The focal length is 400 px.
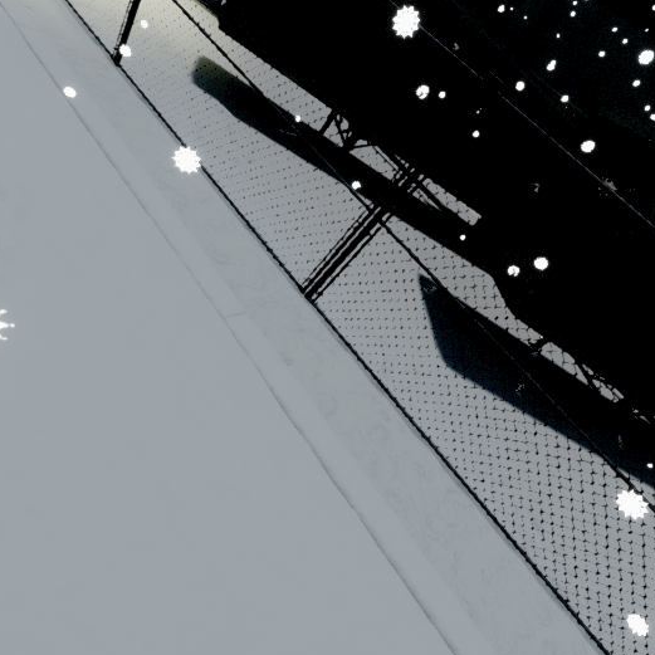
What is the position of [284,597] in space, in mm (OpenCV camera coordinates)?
(-283, 1709, 2687)

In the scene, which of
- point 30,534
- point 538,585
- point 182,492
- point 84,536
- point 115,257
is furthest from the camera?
point 538,585

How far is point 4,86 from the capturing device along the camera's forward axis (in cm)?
391

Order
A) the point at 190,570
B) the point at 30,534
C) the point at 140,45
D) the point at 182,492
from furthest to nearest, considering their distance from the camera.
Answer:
the point at 140,45, the point at 182,492, the point at 190,570, the point at 30,534

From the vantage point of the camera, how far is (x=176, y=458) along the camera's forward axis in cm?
278

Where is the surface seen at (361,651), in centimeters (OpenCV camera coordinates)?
(21, 210, 280)

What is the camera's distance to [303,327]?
4.81 m

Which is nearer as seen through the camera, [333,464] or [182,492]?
[182,492]

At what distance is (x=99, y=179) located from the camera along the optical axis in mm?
3965

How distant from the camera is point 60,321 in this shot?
2.82m

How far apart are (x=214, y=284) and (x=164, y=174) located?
209 cm

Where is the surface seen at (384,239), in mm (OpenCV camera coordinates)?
(1220, -1965, 8794)

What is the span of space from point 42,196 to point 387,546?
13.7ft

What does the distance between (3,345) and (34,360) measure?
0.67 feet

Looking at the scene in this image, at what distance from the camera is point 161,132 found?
18.4ft

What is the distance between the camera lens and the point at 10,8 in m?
4.86

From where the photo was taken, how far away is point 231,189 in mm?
5823

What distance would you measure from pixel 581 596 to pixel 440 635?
2714 millimetres

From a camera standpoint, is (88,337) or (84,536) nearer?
(84,536)

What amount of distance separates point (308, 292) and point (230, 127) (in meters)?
4.33

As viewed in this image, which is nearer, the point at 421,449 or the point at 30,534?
the point at 30,534

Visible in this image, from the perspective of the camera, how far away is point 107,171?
13.4 ft

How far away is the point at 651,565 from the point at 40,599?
8361 mm
